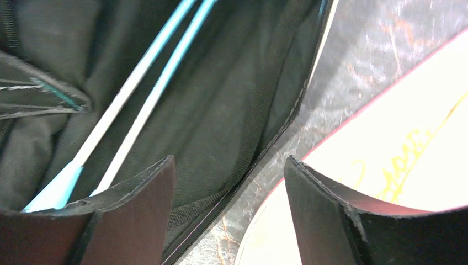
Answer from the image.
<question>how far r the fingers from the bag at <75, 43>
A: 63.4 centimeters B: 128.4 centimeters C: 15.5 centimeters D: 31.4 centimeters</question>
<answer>C: 15.5 centimeters</answer>
